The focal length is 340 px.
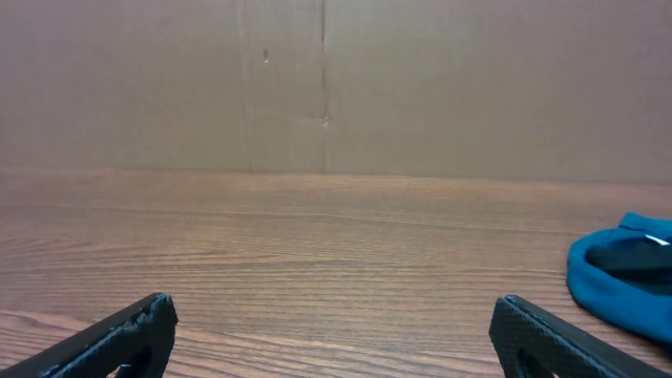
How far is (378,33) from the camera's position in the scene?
1.767ft

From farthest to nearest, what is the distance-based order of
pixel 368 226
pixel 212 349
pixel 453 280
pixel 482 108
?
1. pixel 482 108
2. pixel 368 226
3. pixel 453 280
4. pixel 212 349

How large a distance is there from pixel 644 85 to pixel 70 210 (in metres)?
0.916

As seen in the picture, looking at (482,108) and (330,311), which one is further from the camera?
(482,108)

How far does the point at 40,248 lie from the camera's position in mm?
447

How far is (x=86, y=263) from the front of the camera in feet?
1.363

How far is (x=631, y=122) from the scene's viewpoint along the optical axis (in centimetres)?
53.9

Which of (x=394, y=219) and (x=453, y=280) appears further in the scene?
(x=394, y=219)

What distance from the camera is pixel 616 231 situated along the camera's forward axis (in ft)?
1.350

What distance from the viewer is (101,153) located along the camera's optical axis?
695 millimetres

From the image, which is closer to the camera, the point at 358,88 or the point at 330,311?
the point at 330,311

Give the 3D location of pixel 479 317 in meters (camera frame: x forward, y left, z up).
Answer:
(0.322, -0.139, -0.123)

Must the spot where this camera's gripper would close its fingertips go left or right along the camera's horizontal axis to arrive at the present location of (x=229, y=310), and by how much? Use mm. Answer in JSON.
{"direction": "left", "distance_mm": 103}

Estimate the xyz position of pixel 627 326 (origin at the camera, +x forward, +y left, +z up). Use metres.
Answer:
(0.295, -0.257, -0.121)

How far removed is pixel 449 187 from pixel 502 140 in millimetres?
121

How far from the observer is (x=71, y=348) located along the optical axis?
62 millimetres

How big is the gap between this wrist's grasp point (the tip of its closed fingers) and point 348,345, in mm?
228

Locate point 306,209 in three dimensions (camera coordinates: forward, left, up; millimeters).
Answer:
(523, 41, -33)

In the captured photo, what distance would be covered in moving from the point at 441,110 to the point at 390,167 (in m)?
0.132

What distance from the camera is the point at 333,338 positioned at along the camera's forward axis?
12.01 inches

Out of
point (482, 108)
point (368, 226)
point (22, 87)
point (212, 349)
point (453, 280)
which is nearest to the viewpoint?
point (212, 349)

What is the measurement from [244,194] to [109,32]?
37.2 cm

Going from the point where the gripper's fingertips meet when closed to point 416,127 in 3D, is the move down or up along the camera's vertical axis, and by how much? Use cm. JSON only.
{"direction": "up", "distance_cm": 13.9}

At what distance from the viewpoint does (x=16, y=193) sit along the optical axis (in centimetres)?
60.2

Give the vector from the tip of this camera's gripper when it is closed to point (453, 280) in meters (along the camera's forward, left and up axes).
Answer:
(0.275, -0.131, -0.067)

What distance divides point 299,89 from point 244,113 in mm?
114

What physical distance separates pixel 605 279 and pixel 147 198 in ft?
2.053
